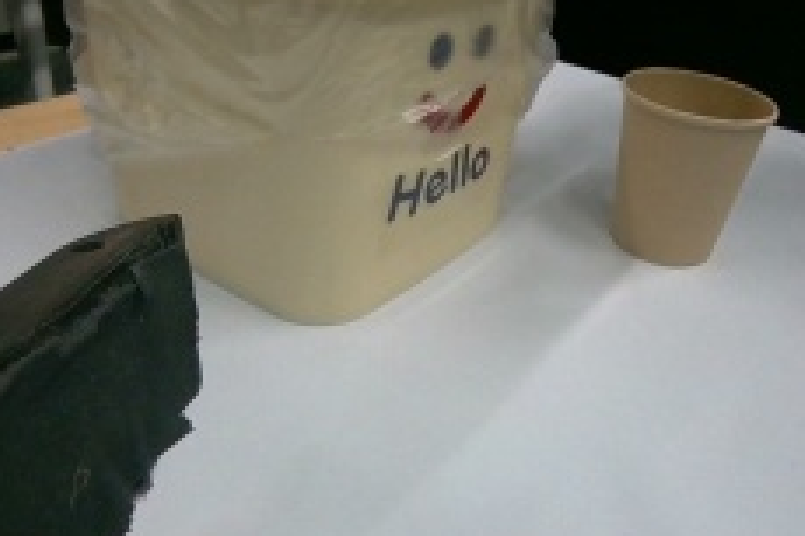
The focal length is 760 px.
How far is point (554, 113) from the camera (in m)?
0.546
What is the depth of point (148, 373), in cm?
7.6
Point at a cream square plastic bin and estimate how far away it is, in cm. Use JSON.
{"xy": [309, 1], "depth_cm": 23.7}
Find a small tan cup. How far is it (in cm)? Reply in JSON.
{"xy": [694, 124], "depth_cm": 33.3}
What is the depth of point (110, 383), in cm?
6.9
